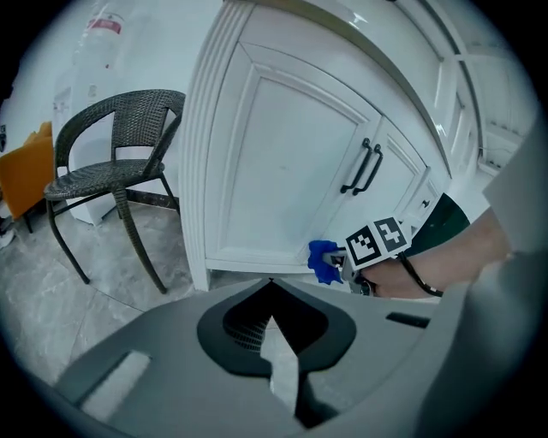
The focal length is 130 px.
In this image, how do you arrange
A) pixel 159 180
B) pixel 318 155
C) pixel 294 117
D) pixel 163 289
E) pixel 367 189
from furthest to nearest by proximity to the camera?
pixel 159 180
pixel 163 289
pixel 367 189
pixel 318 155
pixel 294 117

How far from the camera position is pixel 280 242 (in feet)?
1.083

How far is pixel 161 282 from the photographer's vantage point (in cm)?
33.4

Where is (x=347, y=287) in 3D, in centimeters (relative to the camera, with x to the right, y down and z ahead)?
(41.1, 39.8, 61.0)

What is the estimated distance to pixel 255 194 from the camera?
247 millimetres

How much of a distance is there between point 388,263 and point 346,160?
0.668ft

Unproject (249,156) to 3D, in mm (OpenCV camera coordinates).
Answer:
(-41, -102, 206)

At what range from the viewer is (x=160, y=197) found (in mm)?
686

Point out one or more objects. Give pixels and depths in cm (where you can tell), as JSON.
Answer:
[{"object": "dark wicker chair", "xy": [110, 172]}, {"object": "cloth", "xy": [319, 262], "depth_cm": 32.7}]

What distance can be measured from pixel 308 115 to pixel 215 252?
0.364 metres

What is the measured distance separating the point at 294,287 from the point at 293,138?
217 mm

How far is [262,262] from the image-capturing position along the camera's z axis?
1.181ft

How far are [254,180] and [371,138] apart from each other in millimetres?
255

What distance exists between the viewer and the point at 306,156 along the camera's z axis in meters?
0.218

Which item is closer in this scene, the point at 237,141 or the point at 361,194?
the point at 237,141

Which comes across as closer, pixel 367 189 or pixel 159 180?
pixel 367 189

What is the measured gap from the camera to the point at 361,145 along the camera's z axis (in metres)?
0.212

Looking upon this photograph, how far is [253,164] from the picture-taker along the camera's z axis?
0.215m
